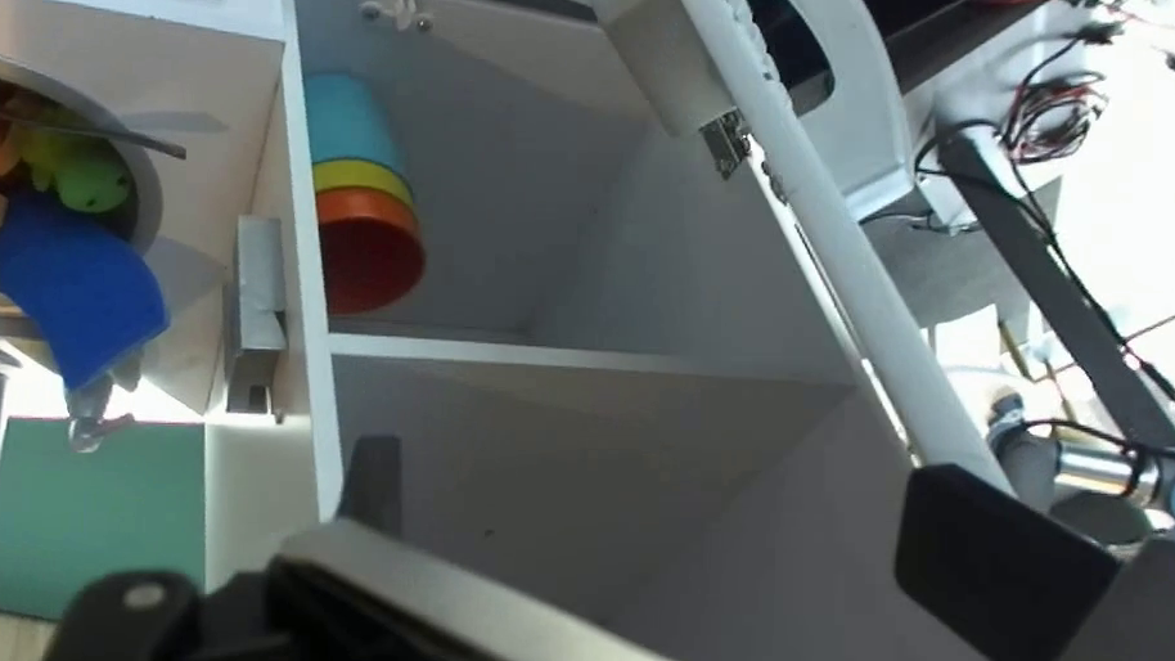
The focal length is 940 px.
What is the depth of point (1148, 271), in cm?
257.5
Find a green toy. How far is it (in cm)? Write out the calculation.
Pixel: (77, 165)
Edges: (28, 164), (130, 182)
Span in the image = √((130 - 28)² + (182 - 164)²) = 104 px
Physical span ≈ 5.1 cm
Depth = focal length · physical span / span in the image = 940 · 5.1 / 104 = 46.1 cm
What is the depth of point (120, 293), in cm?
46.3
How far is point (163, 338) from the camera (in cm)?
55.1
